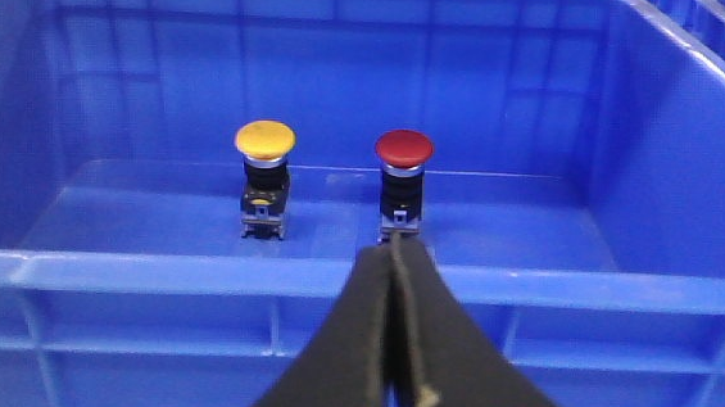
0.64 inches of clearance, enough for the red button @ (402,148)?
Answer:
no
